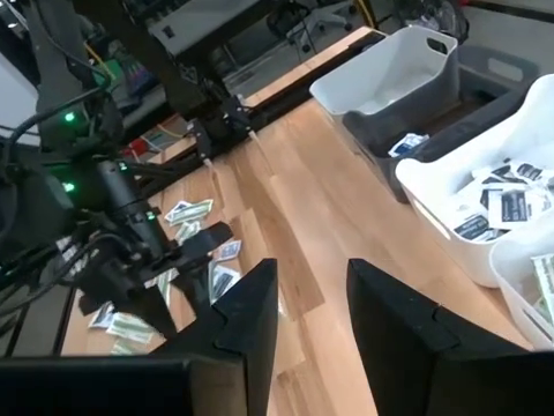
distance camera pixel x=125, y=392 35 millimeters
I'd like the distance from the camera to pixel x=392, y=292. 80 millimeters
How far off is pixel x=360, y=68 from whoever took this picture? 605 millimeters
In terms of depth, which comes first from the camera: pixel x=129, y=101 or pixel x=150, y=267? pixel x=150, y=267
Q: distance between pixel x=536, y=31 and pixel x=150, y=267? 2382 millimeters
